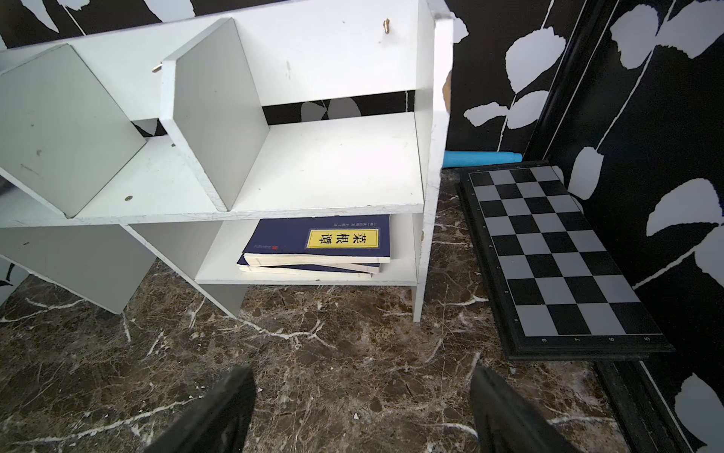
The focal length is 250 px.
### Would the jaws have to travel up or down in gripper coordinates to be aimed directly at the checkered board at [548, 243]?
down

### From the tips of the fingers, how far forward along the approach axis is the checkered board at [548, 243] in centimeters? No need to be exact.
30 cm

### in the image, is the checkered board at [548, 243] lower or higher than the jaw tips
higher

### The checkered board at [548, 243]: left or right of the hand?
right

